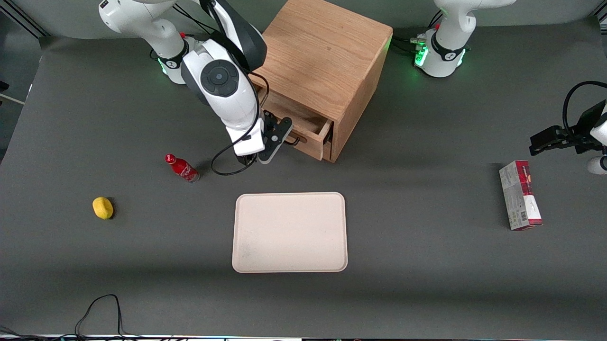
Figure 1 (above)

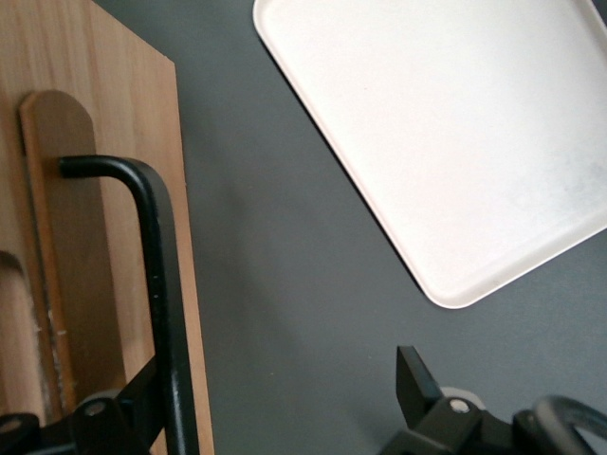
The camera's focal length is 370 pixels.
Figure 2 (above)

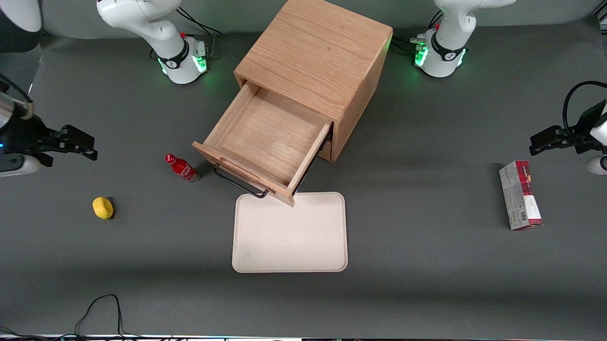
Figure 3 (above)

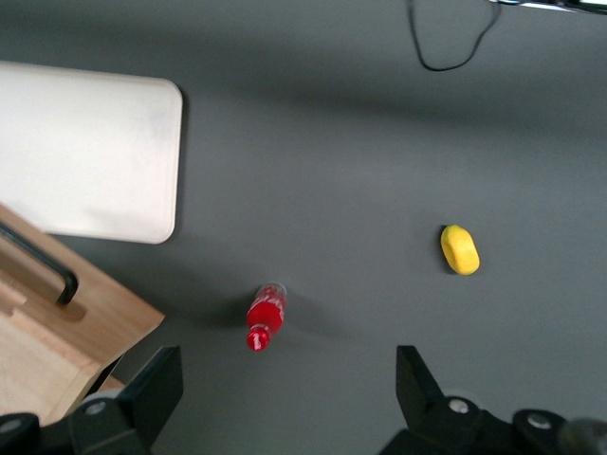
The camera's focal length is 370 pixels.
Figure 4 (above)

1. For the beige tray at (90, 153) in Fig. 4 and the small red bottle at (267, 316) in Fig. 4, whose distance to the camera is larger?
It's the beige tray.
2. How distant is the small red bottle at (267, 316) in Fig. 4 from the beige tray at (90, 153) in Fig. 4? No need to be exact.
16 inches
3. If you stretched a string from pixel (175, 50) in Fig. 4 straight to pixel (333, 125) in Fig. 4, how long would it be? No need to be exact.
Close to 11 inches.
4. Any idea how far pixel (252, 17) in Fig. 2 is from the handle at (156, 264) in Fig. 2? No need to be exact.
Approximately 13 inches.
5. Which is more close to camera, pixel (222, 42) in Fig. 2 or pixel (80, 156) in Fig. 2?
Pixel (80, 156) in Fig. 2 sits closer.
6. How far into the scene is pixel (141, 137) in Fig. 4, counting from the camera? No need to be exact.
Estimated at 24 inches.
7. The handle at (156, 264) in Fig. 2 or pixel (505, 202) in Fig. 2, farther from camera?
Pixel (505, 202) in Fig. 2, I'd say.
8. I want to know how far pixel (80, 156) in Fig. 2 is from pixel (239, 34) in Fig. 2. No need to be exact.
They're about 12 inches apart.
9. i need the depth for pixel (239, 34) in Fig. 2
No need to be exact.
15 inches or so.
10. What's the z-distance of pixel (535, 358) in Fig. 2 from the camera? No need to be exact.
The depth is 16 inches.
